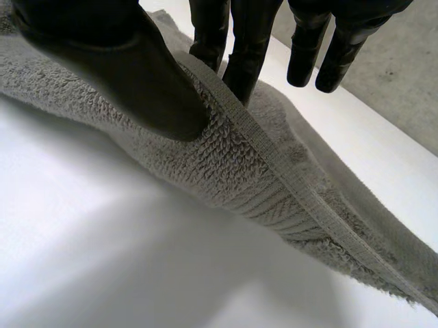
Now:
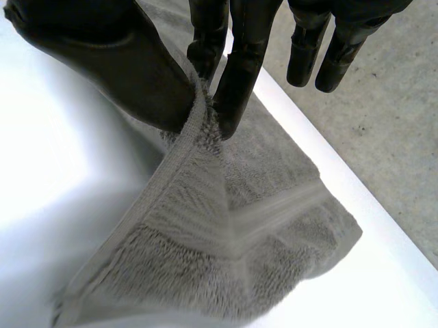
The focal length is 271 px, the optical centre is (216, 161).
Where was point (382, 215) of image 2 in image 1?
[429, 158]
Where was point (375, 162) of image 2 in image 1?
[410, 105]
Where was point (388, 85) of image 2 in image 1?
[412, 19]
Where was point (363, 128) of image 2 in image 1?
[390, 73]
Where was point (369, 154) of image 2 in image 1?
[403, 98]
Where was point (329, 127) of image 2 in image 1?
[353, 80]
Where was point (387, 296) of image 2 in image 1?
out of view
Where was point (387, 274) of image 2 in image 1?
out of view
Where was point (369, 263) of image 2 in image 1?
[430, 211]
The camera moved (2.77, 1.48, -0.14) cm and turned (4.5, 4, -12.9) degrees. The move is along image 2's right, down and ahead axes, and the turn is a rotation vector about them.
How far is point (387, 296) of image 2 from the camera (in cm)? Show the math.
In image 1: out of view, so can't triangulate
Depth by eye ≈ 38.5 cm
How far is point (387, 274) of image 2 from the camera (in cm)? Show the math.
In image 1: out of view, so can't triangulate
Depth by eye ≈ 42.2 cm
